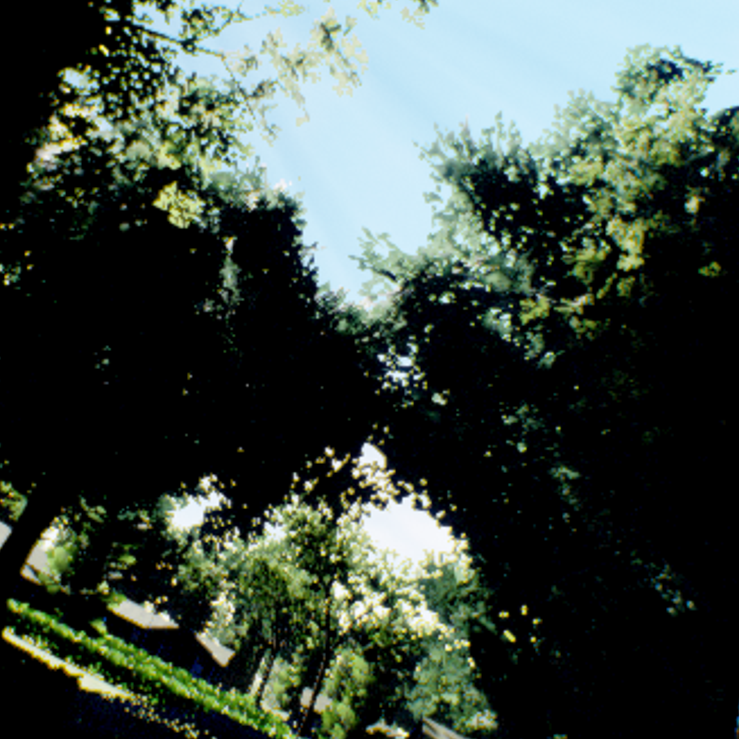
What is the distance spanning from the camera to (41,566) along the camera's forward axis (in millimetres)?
61413

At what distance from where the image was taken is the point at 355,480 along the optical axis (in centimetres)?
3364

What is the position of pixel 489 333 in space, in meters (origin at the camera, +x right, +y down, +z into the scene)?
(4.83, -1.50, 31.70)

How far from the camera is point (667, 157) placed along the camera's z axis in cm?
2591

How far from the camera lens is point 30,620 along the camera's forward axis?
45.7 meters

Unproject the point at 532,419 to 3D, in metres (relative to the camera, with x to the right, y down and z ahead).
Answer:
(6.91, 2.23, 33.26)

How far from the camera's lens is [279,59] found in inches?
505

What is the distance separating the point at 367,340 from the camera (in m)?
37.8

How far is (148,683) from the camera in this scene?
4565 centimetres

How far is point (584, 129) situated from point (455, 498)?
17.7 meters

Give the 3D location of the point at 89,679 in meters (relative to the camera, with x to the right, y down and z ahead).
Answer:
(-16.74, 18.42, 40.77)

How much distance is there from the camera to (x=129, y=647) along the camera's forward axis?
2719 inches

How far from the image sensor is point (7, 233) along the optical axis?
16373mm
